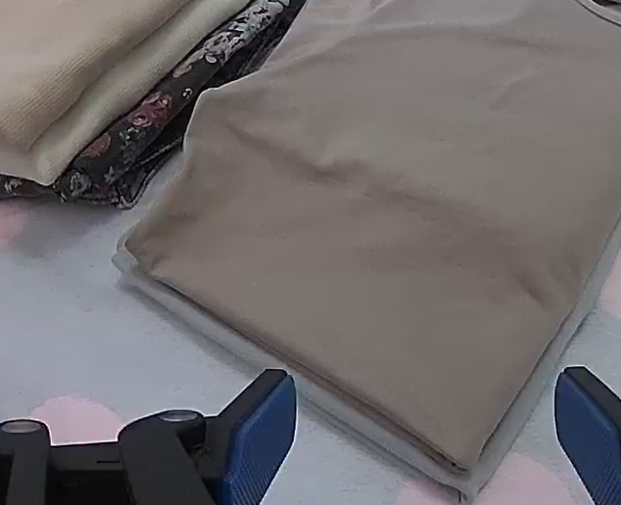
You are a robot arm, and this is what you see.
Q: Checking: how far is the surface at column 83, row 312 from my camera right now in millimetres?
A: I'd estimate 353 millimetres.
Q: Report the depth value at the surface at column 181, row 439. Measure in millimetres.
A: 103 millimetres.
Q: Say the depth of the surface at column 424, row 145. Measure in millimetres.
A: Approximately 322 millimetres.
Q: Which is nearest the camera out of the surface at column 94, row 343 and the surface at column 32, row 439?
A: The surface at column 32, row 439.
Q: distance from camera to the surface at column 30, row 402 in millimetres?
A: Somewhere near 331 millimetres.
Q: What's the distance from my viewpoint to the surface at column 226, row 58 in millimetres?
A: Approximately 402 millimetres.
